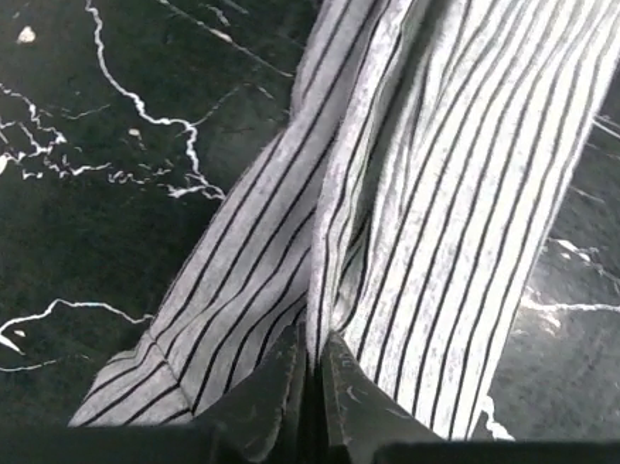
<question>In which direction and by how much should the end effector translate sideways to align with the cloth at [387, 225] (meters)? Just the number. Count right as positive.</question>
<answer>+0.019</answer>
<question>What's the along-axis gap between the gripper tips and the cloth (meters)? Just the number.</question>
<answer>0.030</answer>
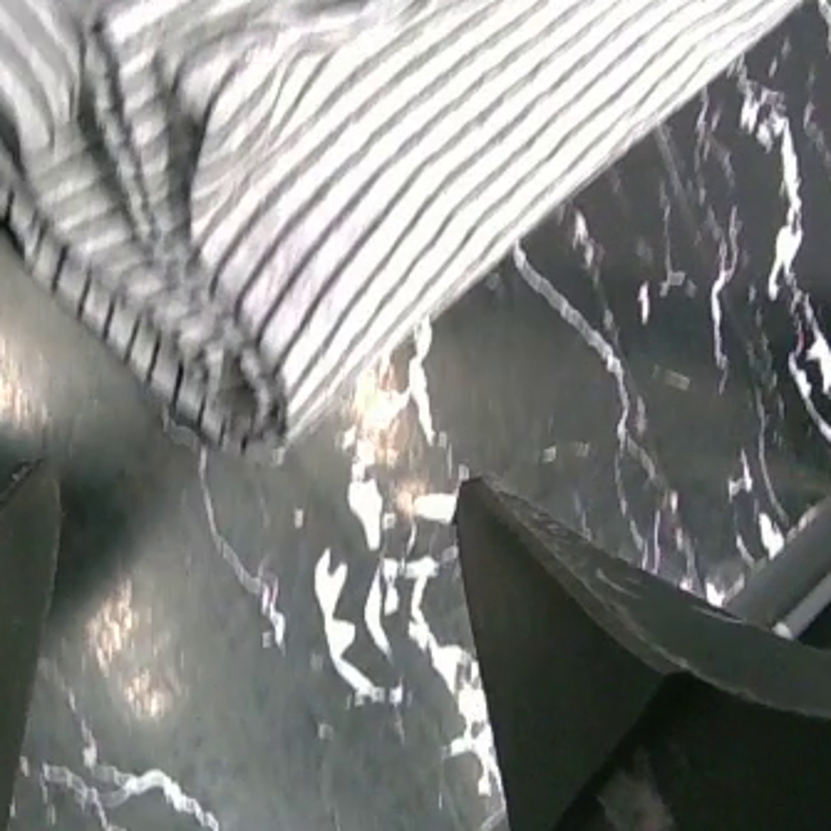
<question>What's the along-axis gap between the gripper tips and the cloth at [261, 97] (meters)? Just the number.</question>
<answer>0.060</answer>
